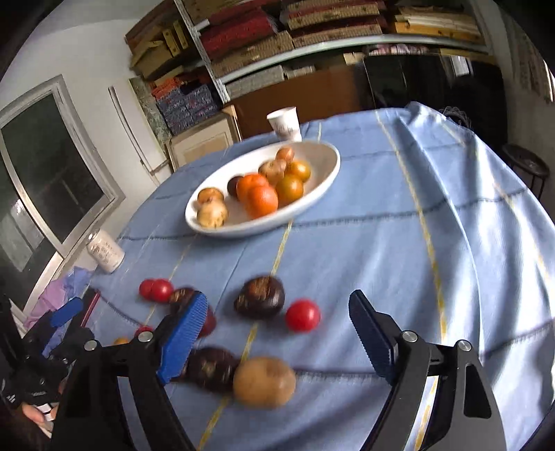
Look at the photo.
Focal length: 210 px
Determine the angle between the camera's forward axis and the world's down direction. 53 degrees
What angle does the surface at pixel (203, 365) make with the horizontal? 3 degrees
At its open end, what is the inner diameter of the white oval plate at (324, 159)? 24.5 centimeters
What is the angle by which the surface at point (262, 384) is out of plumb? 73 degrees
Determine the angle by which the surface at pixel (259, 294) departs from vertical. 82 degrees
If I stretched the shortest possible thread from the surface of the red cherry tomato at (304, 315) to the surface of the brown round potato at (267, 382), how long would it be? 2.7 centimeters
